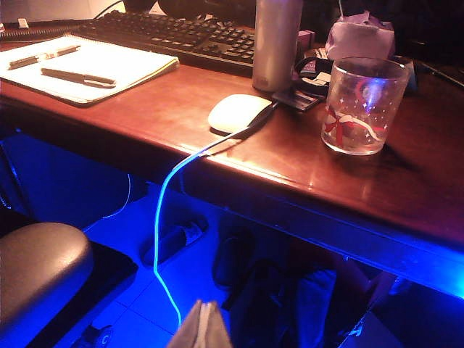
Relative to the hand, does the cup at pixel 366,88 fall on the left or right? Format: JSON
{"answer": "right"}
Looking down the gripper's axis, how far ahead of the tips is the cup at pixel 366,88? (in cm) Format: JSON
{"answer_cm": 27.9}
